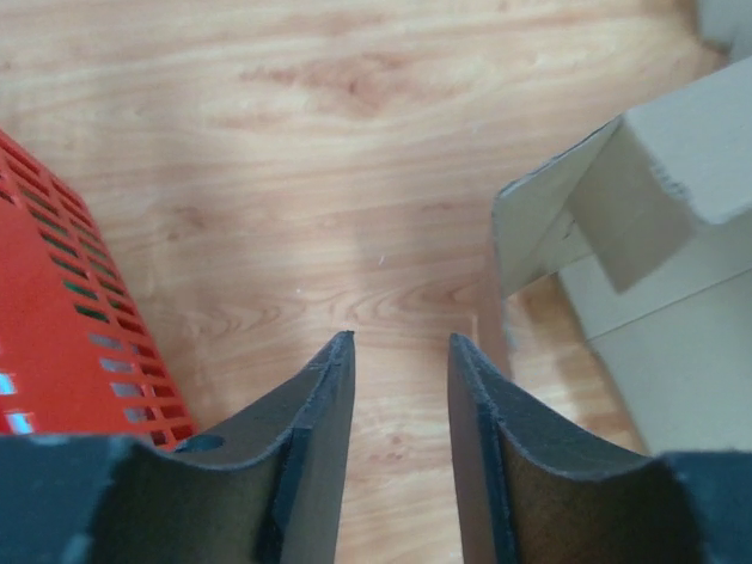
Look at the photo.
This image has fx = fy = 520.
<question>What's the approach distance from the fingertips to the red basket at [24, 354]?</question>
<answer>1.8 cm</answer>
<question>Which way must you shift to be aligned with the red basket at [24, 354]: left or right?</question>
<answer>left</answer>
